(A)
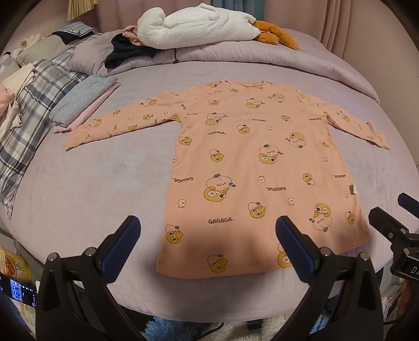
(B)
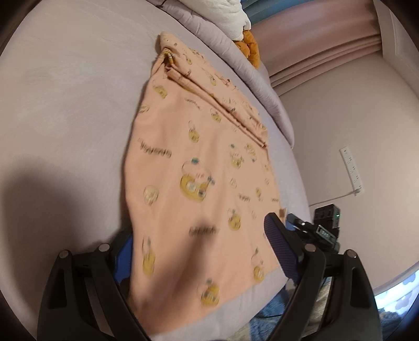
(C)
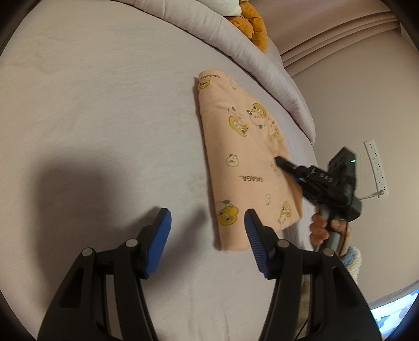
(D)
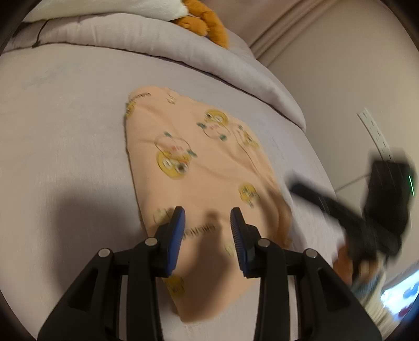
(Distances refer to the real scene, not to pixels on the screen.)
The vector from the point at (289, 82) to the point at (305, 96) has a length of 19.8 cm.
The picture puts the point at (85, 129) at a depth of 13.8 cm.
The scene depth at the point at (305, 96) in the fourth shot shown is 97.5 cm.
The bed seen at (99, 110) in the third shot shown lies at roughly 11.5 cm from the camera.
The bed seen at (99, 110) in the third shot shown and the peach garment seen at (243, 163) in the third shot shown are 15.6 cm apart.
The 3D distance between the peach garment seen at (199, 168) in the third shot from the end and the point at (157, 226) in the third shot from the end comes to 7.9 cm.
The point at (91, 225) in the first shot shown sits 19.0 cm from the camera.
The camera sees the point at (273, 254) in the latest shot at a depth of 6.5 cm.
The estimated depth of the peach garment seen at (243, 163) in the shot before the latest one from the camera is 17.2 cm.
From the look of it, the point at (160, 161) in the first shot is 25.7 cm from the camera.
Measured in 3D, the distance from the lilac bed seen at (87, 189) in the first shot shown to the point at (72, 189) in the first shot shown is 4.1 cm.
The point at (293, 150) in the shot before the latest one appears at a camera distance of 44.1 cm.
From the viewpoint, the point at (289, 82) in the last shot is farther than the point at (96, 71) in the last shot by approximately 88.3 cm.
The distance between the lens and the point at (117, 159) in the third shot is 11.8 cm.
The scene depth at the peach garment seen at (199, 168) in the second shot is 16.8 cm.
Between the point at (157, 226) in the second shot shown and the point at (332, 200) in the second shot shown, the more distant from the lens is the point at (332, 200) in the second shot shown.
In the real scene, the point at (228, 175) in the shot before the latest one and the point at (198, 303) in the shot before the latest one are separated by 13.3 cm, point to point.
